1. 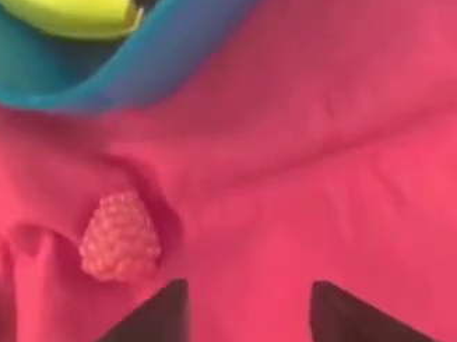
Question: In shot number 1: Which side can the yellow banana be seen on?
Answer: left

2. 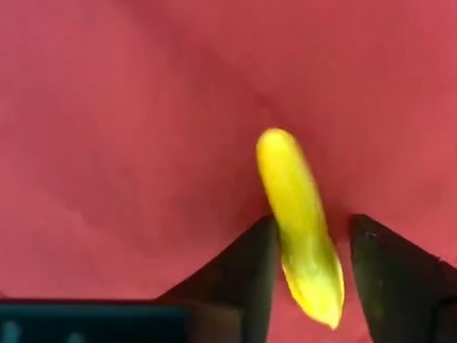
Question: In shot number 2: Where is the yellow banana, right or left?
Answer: right

